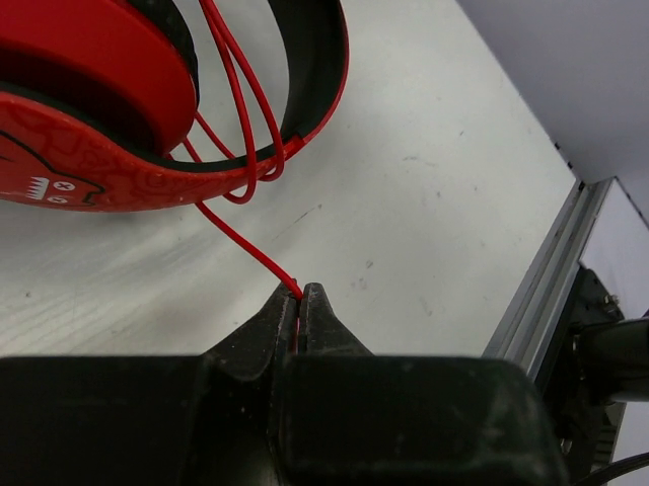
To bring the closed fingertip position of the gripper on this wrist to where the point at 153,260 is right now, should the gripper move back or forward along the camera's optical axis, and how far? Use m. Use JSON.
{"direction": "forward", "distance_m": 0.036}

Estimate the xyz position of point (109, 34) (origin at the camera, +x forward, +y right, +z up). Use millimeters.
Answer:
(96, -51, 52)

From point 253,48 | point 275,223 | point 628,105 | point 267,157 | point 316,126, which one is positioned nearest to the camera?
point 267,157

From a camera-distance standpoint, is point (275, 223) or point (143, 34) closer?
point (143, 34)

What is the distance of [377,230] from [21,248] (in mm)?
193

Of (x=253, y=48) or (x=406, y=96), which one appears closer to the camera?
(x=253, y=48)

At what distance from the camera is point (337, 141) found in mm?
272

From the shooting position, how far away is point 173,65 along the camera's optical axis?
0.364 ft

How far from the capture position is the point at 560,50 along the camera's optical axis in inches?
17.90

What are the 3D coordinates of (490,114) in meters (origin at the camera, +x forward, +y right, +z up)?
(0.395, 0.173, 0.132)

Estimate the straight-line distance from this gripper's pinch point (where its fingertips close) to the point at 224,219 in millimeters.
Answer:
82

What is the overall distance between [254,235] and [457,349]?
0.530 ft

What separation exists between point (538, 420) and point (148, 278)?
177 millimetres

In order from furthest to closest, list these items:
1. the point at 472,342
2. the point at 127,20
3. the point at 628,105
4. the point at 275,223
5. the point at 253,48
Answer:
the point at 628,105 > the point at 472,342 > the point at 253,48 > the point at 275,223 > the point at 127,20

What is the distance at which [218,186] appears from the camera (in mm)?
135

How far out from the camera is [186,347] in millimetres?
181

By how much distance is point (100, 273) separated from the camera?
0.565 feet

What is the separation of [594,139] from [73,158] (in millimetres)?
569

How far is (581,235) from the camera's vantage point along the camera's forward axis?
0.426 meters

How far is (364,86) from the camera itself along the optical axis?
12.01 inches

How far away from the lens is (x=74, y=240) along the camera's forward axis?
6.71 inches

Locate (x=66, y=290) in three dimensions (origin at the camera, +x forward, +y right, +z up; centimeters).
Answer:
(16.3, -10.4, -1.8)

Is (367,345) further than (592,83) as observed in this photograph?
No

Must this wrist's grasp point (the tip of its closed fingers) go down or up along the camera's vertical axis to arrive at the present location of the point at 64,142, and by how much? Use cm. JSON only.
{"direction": "up", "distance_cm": 4.3}

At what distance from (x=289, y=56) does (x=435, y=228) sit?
0.531 ft

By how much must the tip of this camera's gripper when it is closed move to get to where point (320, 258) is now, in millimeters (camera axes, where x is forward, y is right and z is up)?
(86, 8, 10)

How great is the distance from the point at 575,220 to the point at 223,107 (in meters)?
0.407
